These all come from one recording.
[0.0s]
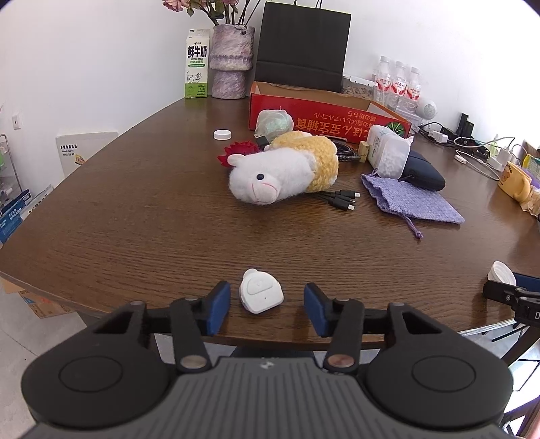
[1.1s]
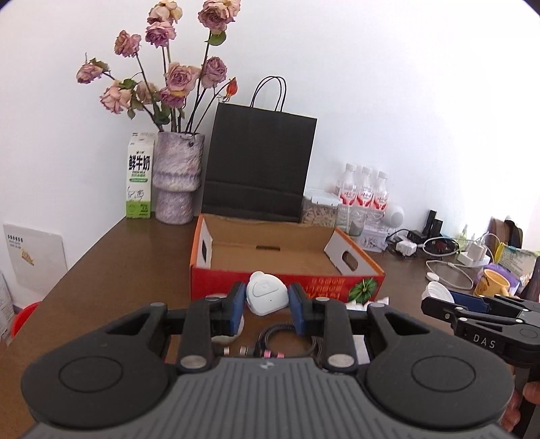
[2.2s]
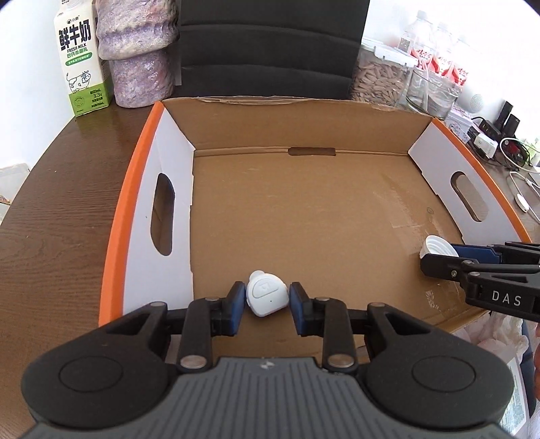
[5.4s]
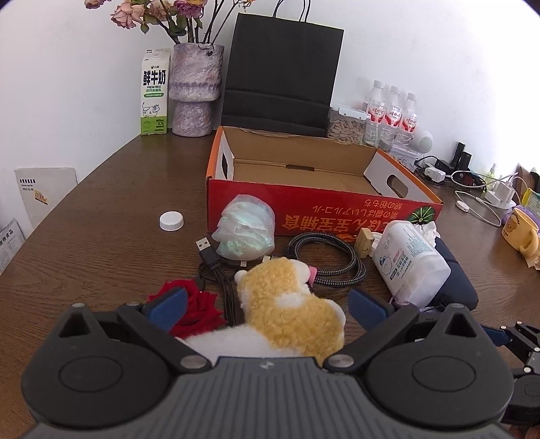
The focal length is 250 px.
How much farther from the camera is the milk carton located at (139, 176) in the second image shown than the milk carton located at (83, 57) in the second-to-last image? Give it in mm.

349 mm.

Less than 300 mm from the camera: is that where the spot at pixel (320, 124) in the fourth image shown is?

Nope.

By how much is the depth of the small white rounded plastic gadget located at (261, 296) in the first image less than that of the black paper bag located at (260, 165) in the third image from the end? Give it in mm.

456 mm.

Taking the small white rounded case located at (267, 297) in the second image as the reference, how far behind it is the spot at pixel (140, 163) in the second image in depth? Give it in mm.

448 mm.

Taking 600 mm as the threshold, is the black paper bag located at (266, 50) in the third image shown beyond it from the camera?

Nope.

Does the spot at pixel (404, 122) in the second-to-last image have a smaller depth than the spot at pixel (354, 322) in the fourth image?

Nope.

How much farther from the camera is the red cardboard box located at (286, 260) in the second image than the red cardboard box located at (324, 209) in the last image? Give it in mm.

274 mm.

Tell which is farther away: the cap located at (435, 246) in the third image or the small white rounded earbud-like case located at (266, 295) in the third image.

The cap.

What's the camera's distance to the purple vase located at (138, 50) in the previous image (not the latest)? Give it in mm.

255 mm.

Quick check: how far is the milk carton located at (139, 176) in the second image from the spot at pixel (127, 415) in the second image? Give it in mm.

668 mm.

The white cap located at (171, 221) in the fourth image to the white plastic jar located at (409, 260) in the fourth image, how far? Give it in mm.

265 mm.

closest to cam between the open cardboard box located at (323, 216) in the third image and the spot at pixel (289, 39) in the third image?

The open cardboard box located at (323, 216) in the third image.

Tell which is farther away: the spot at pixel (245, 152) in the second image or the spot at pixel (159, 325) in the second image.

The spot at pixel (245, 152) in the second image.

